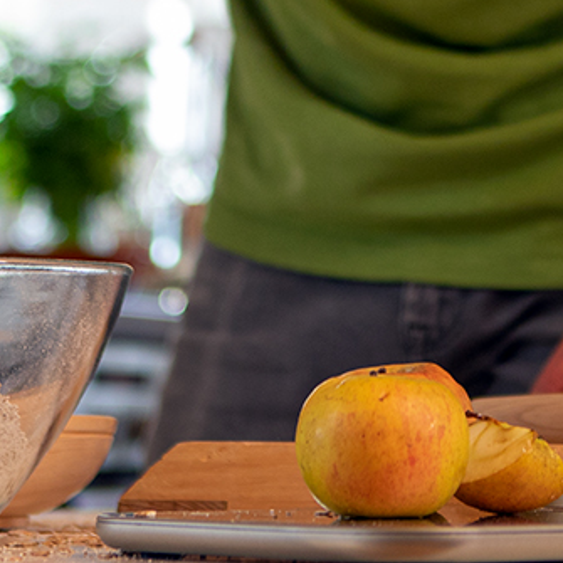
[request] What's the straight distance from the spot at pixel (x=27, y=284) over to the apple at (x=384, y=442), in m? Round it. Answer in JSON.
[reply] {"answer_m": 0.16}
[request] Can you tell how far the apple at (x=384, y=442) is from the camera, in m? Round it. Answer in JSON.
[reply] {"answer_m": 0.86}
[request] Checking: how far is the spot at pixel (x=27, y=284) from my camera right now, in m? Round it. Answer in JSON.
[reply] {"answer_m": 0.91}
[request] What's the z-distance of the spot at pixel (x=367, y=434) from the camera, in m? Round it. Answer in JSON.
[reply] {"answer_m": 0.86}
